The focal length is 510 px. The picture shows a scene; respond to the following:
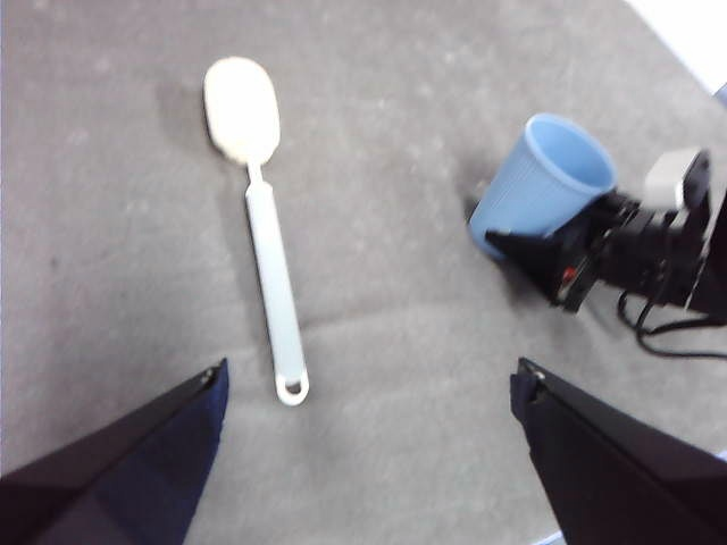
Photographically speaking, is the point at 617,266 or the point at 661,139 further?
the point at 661,139

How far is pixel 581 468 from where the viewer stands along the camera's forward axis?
100 mm

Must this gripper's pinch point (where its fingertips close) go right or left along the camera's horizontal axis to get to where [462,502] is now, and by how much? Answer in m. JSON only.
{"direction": "right", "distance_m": 0.058}

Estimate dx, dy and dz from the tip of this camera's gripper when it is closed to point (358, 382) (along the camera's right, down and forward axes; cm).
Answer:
(-0.9, 4.7, 21.7)

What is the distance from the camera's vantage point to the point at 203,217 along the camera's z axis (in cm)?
37.7

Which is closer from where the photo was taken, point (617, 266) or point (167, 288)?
point (167, 288)

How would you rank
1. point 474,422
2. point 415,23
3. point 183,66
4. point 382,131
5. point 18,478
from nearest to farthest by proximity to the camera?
point 18,478
point 474,422
point 183,66
point 382,131
point 415,23

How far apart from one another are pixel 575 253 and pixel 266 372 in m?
0.237

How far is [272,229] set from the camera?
0.367 metres

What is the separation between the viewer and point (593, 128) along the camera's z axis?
66.4cm

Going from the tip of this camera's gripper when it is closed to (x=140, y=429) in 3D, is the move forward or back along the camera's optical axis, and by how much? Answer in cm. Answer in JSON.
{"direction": "back", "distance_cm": 3.8}

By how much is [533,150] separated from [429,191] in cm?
13.6

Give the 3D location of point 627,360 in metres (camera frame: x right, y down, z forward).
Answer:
(0.226, 0.077, 0.458)

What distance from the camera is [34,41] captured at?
408mm

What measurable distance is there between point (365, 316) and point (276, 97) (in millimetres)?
233

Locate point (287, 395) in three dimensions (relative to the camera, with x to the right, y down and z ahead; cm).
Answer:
(-5.2, 7.6, 32.1)

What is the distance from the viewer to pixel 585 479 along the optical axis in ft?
0.324

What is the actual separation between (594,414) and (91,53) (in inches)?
18.49

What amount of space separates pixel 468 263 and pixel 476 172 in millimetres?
124

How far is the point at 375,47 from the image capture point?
0.581 meters

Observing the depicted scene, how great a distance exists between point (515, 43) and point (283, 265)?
21.12 inches

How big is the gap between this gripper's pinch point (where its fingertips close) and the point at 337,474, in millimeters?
204

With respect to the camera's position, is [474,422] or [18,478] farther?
[474,422]

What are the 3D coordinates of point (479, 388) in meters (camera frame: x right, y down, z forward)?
(0.080, 0.086, 0.383)

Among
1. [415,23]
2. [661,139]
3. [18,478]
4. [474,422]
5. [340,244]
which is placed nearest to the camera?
[18,478]

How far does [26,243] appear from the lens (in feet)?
1.046

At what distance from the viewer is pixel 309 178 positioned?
0.436 meters
